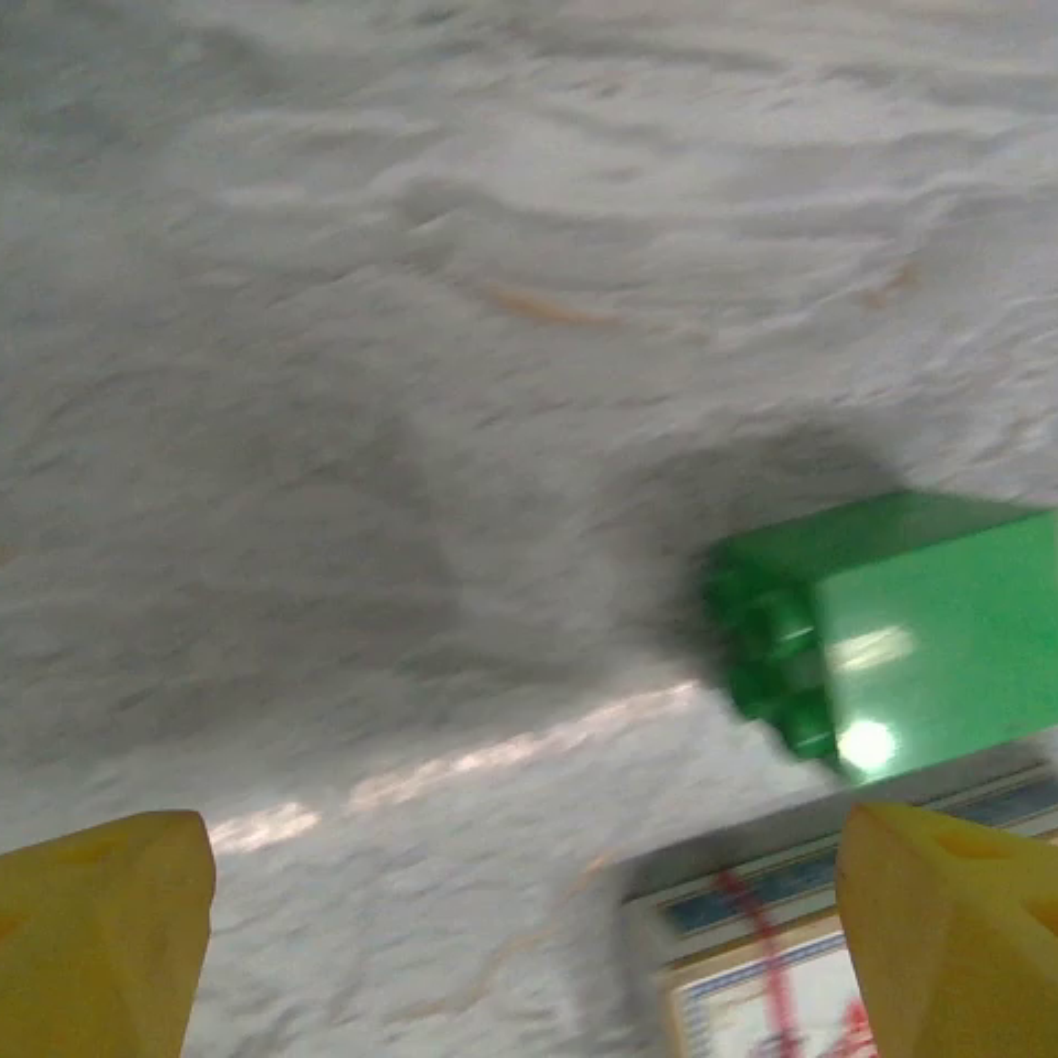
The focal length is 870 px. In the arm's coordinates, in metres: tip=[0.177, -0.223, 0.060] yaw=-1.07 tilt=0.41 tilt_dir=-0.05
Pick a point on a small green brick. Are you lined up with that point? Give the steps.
Small green brick: pixel (898, 627)
Spot straight below the gripper: (456, 722)
Offset right in the picture ~ 0.056 m
Offset up in the picture ~ 0.019 m
Picture right, in the arm's axes = (cos(yaw), sin(yaw)) = (cos(-1.07), sin(-1.07)) = (0.480, -0.877)
Picture up, in the arm's axes = (-sin(yaw), cos(yaw)) = (0.877, 0.480)
Move = offset right * picture right + offset up * picture up = 0.056 * (0.480, -0.877) + 0.019 * (0.877, 0.480) = (0.044, -0.040) m
Goal = tip + move = (0.177, -0.223) + (0.044, -0.040) = (0.221, -0.263) m
Length of the move = sqrt(0.044**2 + (-0.040)**2) = 0.059 m
Lined up (within 0.02 m)? 0.059 >= 0.02, so no
